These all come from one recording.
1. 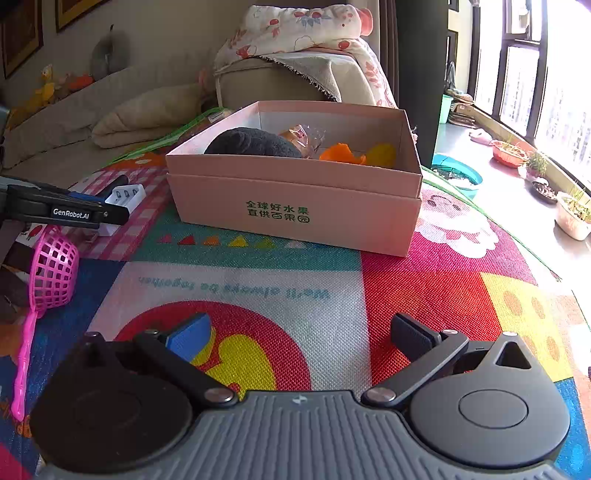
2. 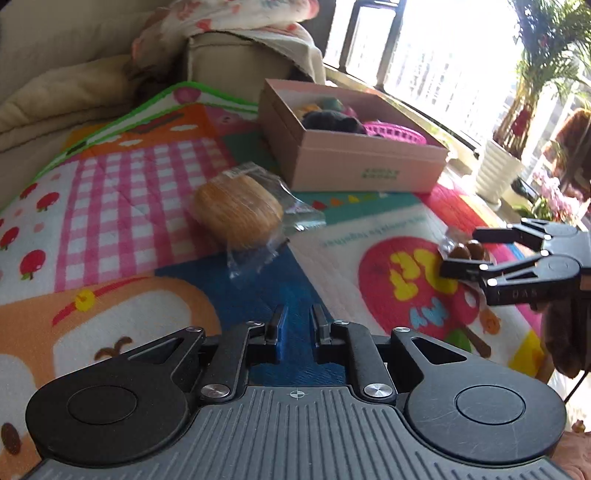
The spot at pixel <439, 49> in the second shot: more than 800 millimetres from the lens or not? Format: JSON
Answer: {"answer": true}
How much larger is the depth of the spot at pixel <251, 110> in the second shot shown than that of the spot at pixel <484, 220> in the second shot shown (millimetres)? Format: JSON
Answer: {"answer_mm": 86}
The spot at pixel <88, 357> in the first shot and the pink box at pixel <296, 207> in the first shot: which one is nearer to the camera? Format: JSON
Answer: {"answer": "spot at pixel <88, 357> in the first shot"}
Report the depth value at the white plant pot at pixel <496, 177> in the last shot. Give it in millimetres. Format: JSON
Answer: {"answer_mm": 1300}
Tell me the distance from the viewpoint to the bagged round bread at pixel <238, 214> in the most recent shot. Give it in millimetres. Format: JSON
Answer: {"answer_mm": 184}
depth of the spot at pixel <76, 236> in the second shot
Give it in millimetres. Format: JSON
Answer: {"answer_mm": 182}
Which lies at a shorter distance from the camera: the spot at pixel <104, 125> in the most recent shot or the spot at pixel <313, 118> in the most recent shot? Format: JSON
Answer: {"answer": "spot at pixel <313, 118> in the most recent shot"}
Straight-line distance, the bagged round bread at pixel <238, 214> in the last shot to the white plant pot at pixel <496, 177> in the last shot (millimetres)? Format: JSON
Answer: {"answer_mm": 1711}
